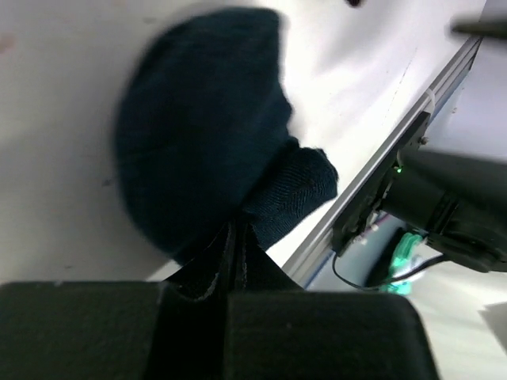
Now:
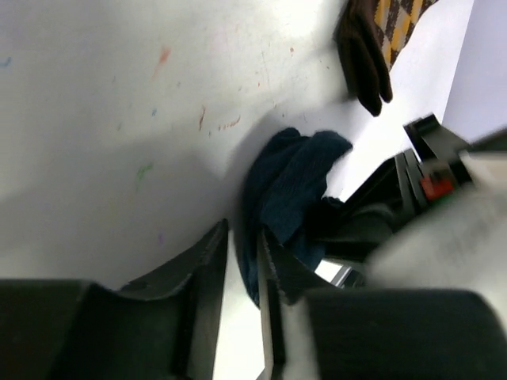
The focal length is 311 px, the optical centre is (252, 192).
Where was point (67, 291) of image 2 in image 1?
on the gripper
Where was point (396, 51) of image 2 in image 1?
out of view
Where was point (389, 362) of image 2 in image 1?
on the gripper
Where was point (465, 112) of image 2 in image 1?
out of view
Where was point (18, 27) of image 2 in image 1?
out of view
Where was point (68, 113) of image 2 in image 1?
out of view
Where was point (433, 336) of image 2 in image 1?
on the gripper
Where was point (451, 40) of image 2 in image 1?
out of view
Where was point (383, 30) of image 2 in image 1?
out of view
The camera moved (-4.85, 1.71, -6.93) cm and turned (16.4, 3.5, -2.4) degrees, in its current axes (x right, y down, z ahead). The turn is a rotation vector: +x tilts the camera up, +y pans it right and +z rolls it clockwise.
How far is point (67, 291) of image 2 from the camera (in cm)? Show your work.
In image 1: it moves with the camera, so can't triangulate
Depth by eye ~ 4.0 cm
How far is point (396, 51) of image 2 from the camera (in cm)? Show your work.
In image 1: out of view, so can't triangulate
Depth by eye ~ 22.9 cm
